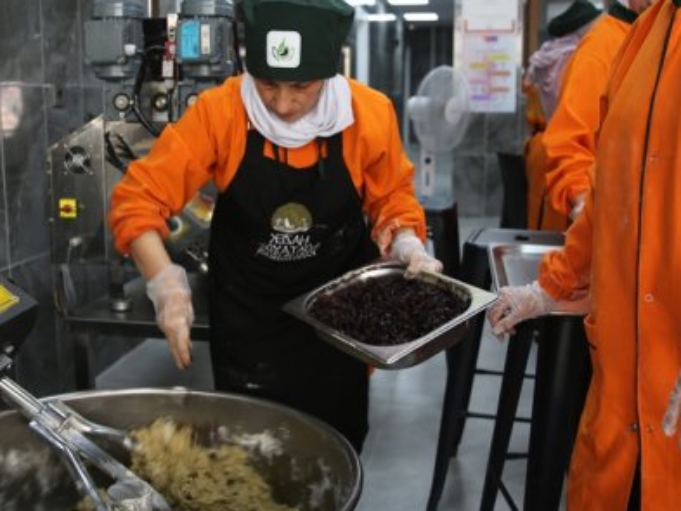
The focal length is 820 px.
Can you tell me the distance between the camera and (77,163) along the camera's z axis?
3007 mm

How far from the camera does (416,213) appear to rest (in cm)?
216

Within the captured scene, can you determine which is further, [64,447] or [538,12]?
[538,12]

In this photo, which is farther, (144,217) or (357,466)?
(144,217)

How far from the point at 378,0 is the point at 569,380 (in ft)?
44.1

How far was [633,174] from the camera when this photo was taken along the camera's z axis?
4.23ft

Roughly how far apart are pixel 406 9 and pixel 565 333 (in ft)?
51.9

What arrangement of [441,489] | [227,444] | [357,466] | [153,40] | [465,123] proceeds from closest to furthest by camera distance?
[357,466]
[227,444]
[441,489]
[153,40]
[465,123]

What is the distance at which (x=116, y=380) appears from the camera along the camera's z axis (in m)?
4.08

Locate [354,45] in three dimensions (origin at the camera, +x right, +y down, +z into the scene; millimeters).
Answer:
(180, -2794, 10881)

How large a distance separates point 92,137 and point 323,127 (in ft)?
4.35

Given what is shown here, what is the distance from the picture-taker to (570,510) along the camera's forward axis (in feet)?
4.87

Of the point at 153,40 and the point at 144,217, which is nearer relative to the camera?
the point at 144,217

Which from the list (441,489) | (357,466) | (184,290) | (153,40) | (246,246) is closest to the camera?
(357,466)

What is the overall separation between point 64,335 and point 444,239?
1814mm

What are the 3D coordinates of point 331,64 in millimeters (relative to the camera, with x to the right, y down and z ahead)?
(-21, -436, 1869)

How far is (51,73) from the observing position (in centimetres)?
349

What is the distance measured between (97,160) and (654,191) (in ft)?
7.34

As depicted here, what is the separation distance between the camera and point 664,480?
1295mm

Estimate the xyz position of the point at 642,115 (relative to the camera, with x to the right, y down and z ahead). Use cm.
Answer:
(46, -22, 128)

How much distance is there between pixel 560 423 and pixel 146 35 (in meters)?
2.42

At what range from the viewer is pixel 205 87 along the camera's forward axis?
11.0ft

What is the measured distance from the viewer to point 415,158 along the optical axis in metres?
17.6
